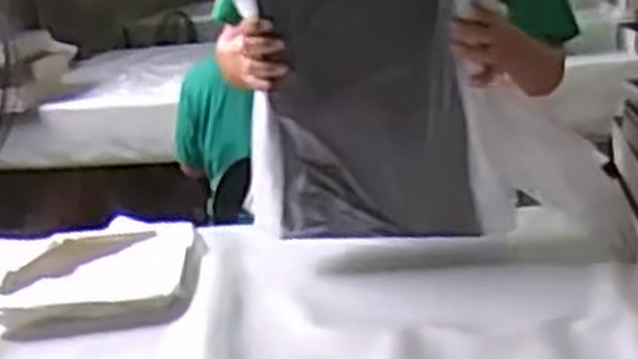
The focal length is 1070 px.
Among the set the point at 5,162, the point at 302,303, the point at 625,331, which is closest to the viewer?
the point at 625,331

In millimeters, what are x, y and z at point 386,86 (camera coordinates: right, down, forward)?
(77, -105, 1198)

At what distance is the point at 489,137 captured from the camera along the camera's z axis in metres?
1.186

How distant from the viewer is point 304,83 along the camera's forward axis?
122.4 centimetres

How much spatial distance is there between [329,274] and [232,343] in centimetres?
15.0

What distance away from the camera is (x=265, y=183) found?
4.163 ft

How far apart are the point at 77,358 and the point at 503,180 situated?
0.500 meters

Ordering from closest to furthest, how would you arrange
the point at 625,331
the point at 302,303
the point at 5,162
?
1. the point at 625,331
2. the point at 302,303
3. the point at 5,162

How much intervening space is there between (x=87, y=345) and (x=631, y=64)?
1643mm

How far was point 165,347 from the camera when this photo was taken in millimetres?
1118

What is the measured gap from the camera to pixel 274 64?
4.012 ft

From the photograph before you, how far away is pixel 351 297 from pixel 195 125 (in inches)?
46.57

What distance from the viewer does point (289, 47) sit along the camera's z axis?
1.215m

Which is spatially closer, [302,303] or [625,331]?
[625,331]

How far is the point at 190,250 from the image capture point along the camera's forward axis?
132.4 cm

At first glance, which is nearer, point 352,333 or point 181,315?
point 352,333

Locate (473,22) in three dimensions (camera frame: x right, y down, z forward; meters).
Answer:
(0.169, -0.171, 1.152)

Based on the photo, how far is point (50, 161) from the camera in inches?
101.95

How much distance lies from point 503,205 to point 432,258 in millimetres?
101

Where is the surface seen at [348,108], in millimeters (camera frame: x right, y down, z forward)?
(34, -82, 1217)

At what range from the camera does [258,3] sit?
47.50 inches

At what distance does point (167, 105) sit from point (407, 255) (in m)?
1.485
